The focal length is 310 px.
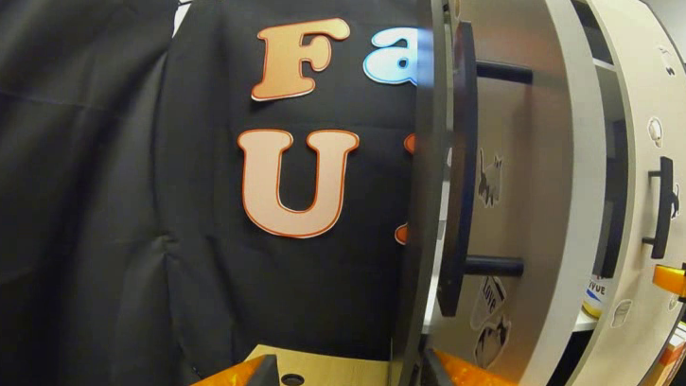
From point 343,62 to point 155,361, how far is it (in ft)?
3.616

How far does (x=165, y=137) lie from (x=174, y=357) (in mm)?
747

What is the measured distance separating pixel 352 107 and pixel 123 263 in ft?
2.461

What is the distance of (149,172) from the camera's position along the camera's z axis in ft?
2.332

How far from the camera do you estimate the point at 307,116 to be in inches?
30.82

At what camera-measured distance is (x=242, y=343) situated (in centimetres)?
84.4

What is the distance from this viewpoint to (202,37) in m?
0.818

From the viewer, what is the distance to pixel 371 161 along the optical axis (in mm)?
759

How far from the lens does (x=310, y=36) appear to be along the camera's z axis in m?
0.798

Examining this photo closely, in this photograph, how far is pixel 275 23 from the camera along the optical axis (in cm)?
83.0

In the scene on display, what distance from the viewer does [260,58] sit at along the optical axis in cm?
81.4

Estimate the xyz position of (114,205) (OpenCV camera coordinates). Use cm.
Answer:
(-56.6, 2.0, 59.3)

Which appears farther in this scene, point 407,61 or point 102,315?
point 407,61

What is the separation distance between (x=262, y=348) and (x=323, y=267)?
1.188ft

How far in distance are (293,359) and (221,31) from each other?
1.201 metres

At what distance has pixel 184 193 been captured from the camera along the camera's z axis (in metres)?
0.774

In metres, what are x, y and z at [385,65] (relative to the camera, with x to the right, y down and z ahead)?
(0.113, -0.396, 0.754)

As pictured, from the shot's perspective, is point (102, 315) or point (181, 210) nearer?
point (102, 315)

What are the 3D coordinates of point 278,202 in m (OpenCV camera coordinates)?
(-0.172, 0.029, 0.794)

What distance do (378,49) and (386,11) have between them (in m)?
0.208
